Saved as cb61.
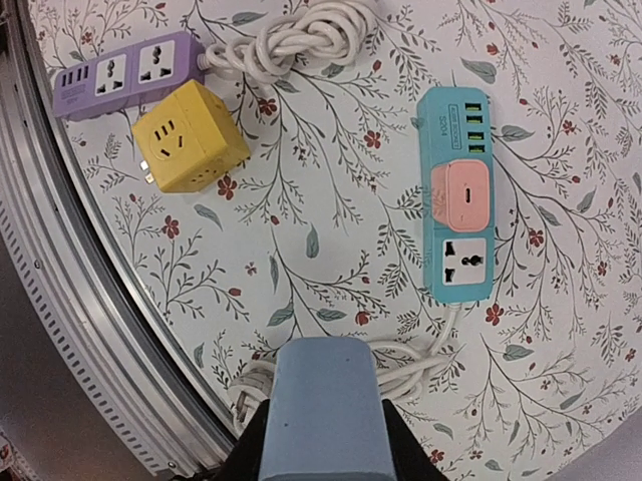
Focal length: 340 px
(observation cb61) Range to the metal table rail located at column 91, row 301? ~29.6 centimetres
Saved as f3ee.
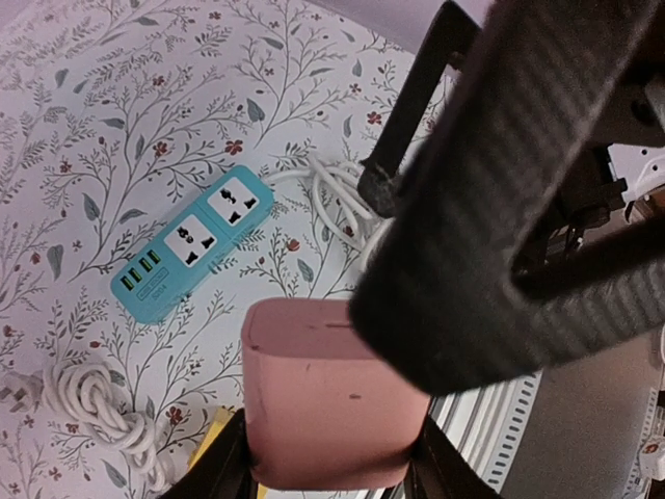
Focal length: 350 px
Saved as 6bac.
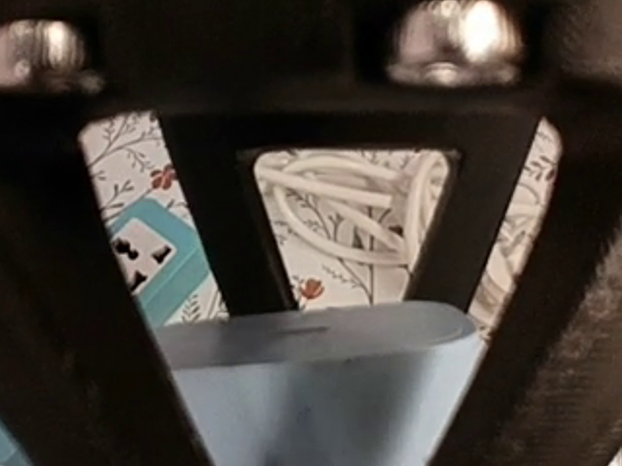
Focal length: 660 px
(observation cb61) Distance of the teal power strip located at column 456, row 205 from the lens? ~18.8 centimetres
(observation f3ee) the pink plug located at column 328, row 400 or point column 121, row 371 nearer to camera The pink plug located at column 328, row 400
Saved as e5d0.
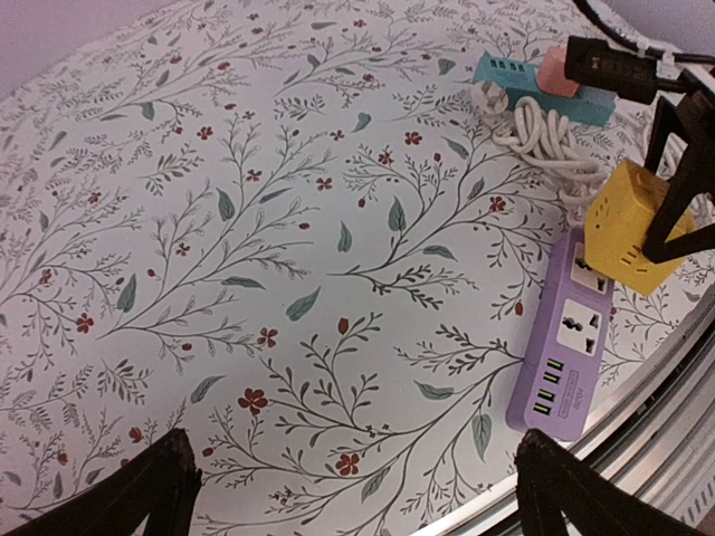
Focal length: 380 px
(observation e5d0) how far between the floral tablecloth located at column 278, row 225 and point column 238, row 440 ~16.5 centimetres
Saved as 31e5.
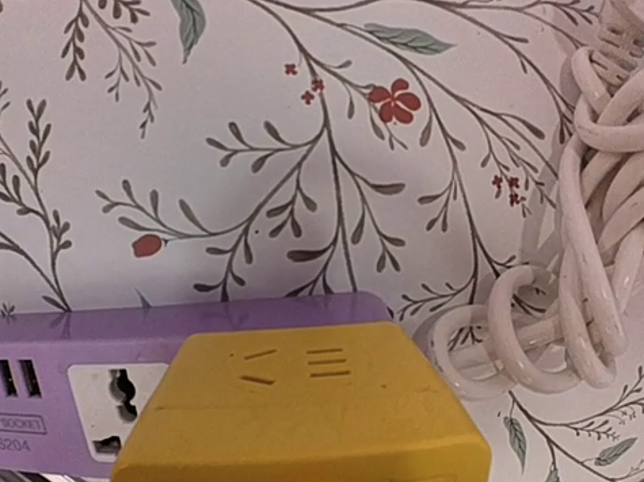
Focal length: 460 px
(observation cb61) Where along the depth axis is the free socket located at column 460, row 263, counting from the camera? ~23.4 centimetres
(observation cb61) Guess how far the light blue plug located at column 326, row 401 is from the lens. ~6.7 centimetres
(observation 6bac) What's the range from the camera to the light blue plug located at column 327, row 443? ~6.5 centimetres
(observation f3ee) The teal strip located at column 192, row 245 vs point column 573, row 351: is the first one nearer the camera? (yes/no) No
